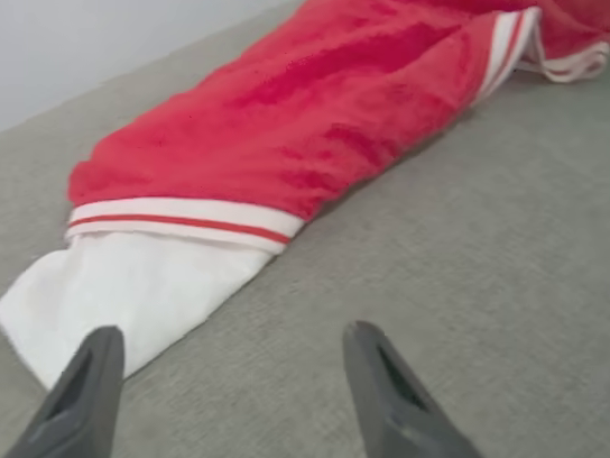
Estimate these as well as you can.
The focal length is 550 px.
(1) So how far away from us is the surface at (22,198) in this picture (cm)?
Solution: 30.0
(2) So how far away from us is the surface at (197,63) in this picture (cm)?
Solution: 42.0
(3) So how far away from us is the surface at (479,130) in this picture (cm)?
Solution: 30.5
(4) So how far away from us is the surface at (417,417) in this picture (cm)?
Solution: 8.1
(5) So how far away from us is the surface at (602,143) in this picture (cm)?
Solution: 29.6
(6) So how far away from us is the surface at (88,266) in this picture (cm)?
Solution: 21.2
